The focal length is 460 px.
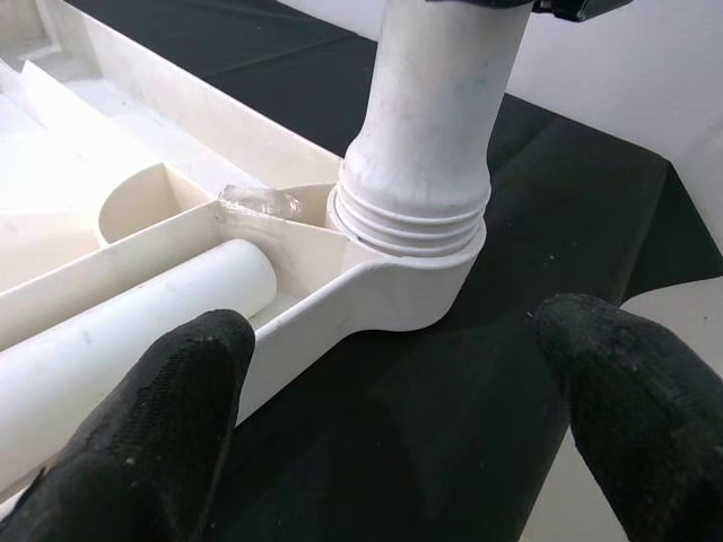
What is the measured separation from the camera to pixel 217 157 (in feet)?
0.865

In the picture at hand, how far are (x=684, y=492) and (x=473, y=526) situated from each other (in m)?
0.093

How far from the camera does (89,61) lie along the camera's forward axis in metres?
0.316

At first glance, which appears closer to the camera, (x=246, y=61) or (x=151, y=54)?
(x=151, y=54)

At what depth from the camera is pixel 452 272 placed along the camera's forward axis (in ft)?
0.558

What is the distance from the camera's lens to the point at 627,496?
0.069 meters

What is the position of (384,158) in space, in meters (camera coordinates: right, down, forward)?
(0.006, -0.036, 0.148)

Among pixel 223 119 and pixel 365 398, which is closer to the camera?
pixel 365 398

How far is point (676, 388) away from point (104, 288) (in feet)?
0.523

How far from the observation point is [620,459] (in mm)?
69

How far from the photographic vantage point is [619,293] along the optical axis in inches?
9.23

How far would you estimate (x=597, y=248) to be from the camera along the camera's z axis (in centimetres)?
25.2

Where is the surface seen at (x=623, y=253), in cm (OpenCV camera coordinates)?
(14.6, -0.9, 25.7)

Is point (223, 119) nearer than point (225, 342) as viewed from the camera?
No

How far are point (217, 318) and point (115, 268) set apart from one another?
8.8 cm

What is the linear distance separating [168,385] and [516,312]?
16.7 cm

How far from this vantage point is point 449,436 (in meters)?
0.159
